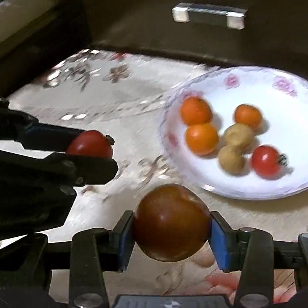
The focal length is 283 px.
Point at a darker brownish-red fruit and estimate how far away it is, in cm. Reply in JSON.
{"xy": [171, 222], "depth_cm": 11.7}
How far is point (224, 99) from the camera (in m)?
0.320
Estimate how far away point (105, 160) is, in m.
0.169
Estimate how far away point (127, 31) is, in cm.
40.6
